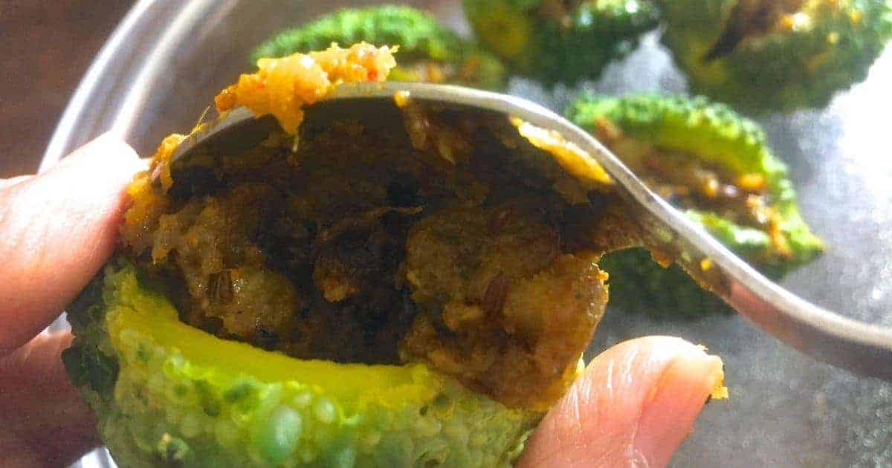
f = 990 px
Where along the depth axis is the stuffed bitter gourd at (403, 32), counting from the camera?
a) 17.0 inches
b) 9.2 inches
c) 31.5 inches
b
